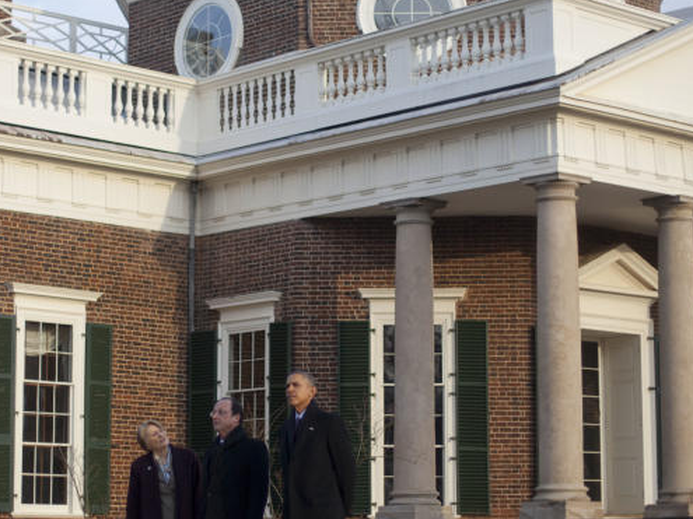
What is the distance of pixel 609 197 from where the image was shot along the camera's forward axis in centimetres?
2164

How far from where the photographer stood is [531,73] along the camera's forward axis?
20.3m

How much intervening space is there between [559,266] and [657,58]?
3154mm

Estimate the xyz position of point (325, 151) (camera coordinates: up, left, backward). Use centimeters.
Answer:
(143, 28, -2214)

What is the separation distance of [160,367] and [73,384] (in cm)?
155

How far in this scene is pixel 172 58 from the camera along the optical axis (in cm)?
2799

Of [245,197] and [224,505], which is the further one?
[245,197]

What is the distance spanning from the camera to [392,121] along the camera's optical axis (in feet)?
69.5

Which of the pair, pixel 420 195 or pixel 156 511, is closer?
pixel 156 511

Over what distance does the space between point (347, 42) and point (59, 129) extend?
4098 millimetres

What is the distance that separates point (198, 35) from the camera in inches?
1089

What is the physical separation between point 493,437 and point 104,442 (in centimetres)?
525

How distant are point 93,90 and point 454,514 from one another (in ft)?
25.1

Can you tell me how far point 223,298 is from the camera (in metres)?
23.5

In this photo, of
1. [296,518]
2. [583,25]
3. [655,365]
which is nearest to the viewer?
[296,518]

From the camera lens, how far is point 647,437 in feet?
81.1

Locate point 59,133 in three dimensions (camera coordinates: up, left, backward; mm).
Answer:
(1712, 3897, -22548)

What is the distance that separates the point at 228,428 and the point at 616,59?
32.8 ft

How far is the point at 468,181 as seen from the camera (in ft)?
67.9

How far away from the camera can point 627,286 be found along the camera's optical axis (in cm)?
2464

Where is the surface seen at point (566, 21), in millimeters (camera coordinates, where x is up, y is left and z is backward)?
(2885, -2660, -20395)

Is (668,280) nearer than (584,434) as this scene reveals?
Yes

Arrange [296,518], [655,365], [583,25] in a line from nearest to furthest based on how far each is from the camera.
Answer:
[296,518] < [583,25] < [655,365]
